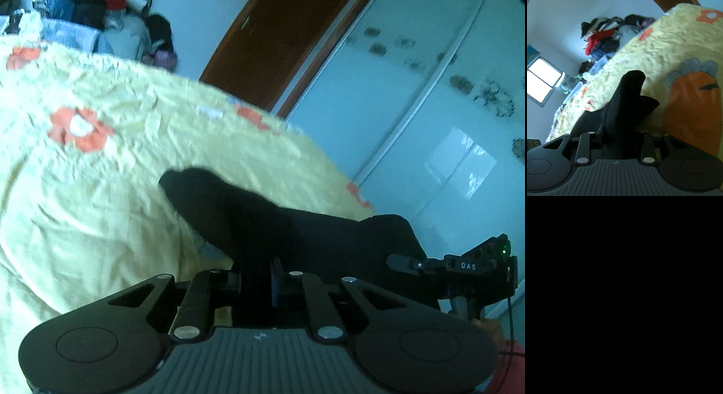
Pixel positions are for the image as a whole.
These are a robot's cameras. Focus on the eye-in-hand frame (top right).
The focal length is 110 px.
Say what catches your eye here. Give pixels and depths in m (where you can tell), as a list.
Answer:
- bedspread (662, 49): 0.279 m
- pants (626, 102): 0.110 m
- bright two-pane window (537, 81)

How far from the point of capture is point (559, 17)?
6.213ft

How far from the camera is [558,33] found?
224.4 centimetres

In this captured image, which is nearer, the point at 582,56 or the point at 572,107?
the point at 572,107

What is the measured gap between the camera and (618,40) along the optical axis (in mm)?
1815

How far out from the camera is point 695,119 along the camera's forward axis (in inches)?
4.81

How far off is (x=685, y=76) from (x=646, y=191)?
18.5cm

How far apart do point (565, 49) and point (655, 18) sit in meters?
2.438

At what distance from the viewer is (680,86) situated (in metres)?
0.170

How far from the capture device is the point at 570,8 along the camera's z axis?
1.745m

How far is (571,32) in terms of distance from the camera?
223.5 centimetres

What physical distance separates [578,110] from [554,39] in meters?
2.953

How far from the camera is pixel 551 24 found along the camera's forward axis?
2014 millimetres

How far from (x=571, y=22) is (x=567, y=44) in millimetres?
680

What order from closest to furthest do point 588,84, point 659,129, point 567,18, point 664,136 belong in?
1. point 664,136
2. point 659,129
3. point 588,84
4. point 567,18

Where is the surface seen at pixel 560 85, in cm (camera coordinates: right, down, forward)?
(-145.4, -29.8, 224.6)

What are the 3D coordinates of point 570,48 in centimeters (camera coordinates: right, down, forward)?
(-144.5, -135.6, 261.7)

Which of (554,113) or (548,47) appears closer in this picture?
(554,113)
